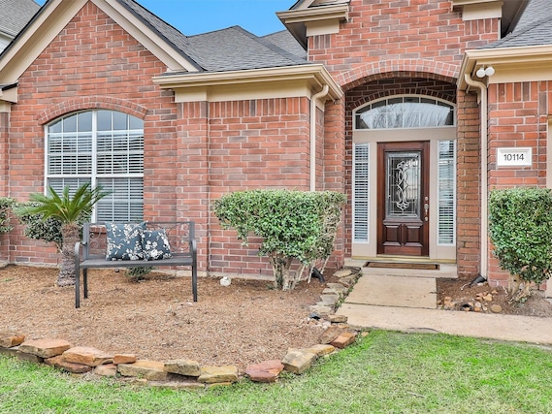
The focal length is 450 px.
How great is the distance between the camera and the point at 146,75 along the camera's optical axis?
7.31 m

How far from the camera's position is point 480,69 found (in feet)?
18.8

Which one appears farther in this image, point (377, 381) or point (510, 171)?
point (510, 171)

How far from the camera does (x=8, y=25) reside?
15.2 m

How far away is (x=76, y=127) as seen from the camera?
7.75 meters

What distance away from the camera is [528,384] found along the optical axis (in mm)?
3211

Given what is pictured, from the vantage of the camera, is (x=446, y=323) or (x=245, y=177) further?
(x=245, y=177)

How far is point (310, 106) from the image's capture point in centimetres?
679

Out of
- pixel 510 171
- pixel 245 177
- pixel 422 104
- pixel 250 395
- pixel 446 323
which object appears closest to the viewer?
pixel 250 395

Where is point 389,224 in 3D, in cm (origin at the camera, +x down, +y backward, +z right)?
(34, -882, 220)

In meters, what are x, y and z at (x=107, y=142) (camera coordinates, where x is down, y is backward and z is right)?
(-1.09, -7.58, -2.84)

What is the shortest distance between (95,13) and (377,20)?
471 cm

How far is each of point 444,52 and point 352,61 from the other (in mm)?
1444

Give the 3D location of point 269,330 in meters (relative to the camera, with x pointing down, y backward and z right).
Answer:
(1.17, -4.28, -0.06)

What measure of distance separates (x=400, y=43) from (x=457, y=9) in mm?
964

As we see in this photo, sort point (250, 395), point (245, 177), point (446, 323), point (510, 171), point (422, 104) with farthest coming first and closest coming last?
point (422, 104)
point (245, 177)
point (510, 171)
point (446, 323)
point (250, 395)

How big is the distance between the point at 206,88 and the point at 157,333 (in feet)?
13.0

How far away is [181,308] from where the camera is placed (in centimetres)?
503

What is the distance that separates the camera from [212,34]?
8994mm

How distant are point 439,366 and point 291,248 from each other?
240 cm

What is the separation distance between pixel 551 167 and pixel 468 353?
3267 millimetres

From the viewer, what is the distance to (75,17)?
767cm

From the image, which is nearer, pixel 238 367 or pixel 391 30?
pixel 238 367
